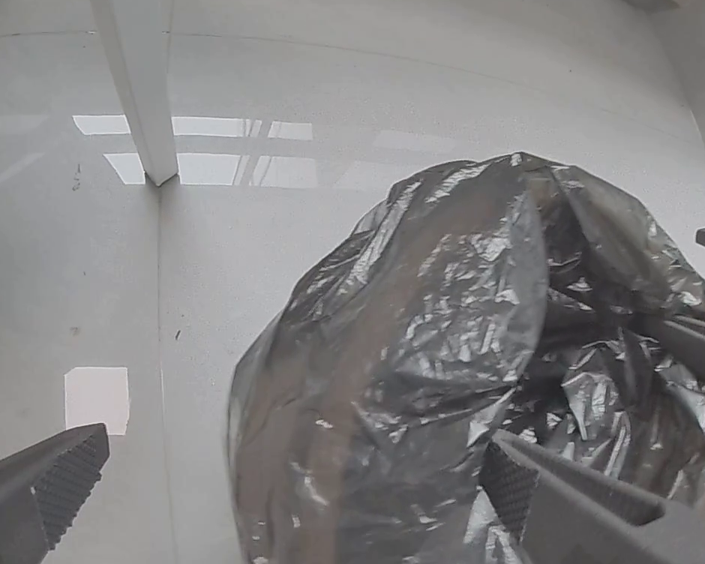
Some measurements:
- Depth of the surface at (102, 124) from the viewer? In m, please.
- 0.30 meters, roughly.
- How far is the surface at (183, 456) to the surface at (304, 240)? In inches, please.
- Estimated: 9 inches.
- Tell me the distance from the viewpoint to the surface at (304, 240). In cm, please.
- 36 centimeters.
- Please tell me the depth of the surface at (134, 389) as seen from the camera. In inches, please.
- Somewhere near 11 inches.
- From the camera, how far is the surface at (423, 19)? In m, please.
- The camera is 0.48 meters from the surface at (423, 19).
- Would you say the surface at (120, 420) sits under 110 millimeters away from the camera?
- no
